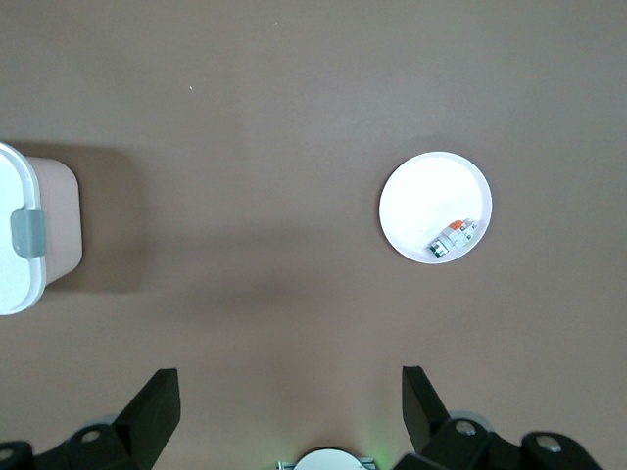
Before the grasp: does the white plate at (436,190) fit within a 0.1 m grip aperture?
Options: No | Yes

No

